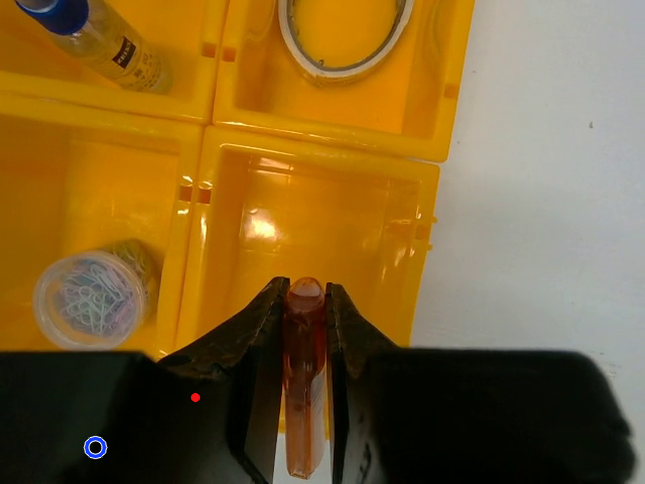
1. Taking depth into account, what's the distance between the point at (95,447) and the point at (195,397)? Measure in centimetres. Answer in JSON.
{"result_cm": 1.7}
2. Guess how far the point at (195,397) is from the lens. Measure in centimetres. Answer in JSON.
{"result_cm": 4.6}
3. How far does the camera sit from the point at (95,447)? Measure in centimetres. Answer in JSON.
{"result_cm": 3.0}
